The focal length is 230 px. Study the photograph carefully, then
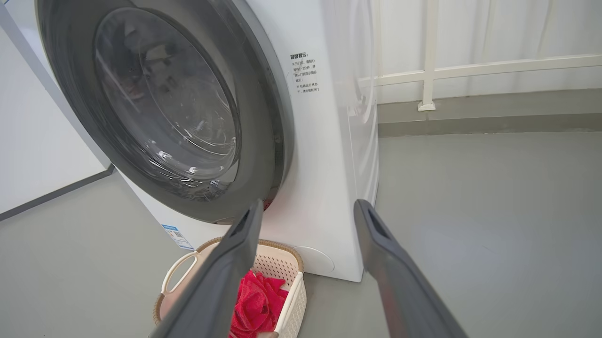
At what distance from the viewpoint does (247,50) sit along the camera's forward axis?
261mm

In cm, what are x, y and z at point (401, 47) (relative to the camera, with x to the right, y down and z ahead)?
(49.2, -66.7, 108.0)

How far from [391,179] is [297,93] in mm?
677

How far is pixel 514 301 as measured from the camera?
0.463 metres

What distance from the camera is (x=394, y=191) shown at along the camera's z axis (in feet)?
2.710

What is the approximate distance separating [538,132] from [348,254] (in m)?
1.046

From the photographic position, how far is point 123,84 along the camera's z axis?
44.3 cm

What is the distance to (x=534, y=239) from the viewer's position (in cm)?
55.9

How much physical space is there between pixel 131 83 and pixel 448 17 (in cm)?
122.4

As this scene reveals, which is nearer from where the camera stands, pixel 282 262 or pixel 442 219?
pixel 282 262

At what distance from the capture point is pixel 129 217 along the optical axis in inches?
43.55

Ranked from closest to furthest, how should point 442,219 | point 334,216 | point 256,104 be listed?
1. point 256,104
2. point 334,216
3. point 442,219

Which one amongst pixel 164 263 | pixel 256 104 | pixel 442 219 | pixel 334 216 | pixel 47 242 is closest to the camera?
pixel 256 104

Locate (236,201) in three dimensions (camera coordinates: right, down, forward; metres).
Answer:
(-0.119, 0.028, 0.441)

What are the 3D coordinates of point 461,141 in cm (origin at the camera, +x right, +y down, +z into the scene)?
(70.8, -20.0, 98.7)

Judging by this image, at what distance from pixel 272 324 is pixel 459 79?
135.4 centimetres

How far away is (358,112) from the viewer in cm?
44.2

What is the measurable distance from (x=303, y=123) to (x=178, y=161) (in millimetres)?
341

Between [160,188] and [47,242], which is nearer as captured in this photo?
[160,188]

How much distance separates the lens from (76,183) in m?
1.617

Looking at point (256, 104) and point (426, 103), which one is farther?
point (426, 103)

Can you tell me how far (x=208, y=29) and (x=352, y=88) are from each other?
0.756 ft

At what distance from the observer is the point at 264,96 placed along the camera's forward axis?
28.6cm
